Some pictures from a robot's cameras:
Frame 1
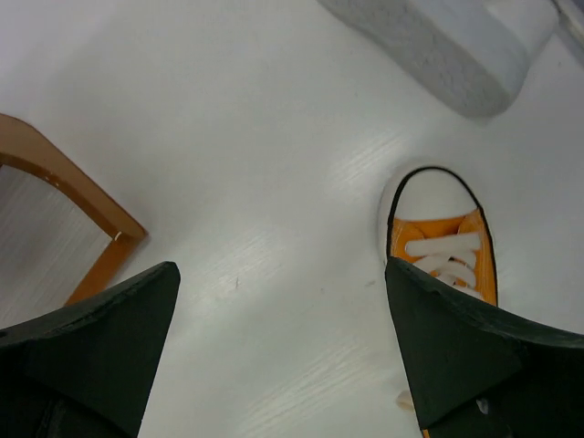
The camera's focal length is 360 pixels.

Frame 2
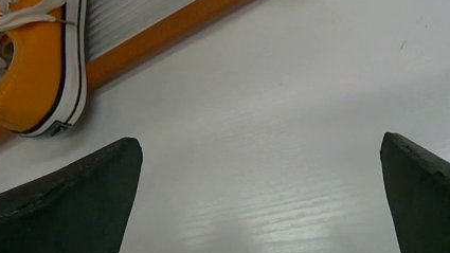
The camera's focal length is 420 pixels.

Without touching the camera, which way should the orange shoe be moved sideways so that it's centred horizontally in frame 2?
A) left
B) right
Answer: B) right
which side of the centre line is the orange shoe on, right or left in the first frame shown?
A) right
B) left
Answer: A) right
